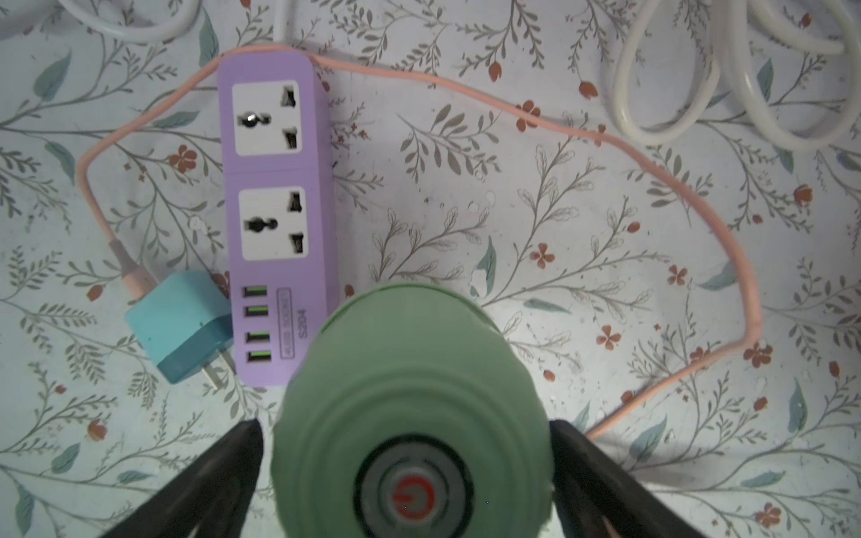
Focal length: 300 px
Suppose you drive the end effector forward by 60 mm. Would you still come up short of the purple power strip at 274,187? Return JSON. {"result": true}
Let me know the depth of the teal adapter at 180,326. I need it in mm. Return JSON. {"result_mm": 157}
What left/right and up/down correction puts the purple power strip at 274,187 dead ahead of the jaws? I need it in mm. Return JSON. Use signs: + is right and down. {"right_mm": -66, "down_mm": -54}
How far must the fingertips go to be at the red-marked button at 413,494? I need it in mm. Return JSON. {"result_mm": 29}
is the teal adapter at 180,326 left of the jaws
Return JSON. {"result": true}
